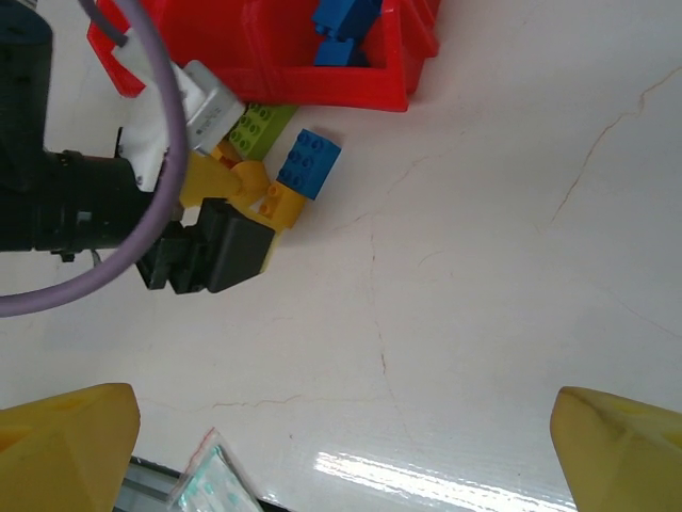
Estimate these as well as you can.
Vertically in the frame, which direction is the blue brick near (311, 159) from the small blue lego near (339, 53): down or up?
down
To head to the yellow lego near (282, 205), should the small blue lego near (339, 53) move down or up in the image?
down
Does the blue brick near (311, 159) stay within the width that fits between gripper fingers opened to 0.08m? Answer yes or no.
Yes
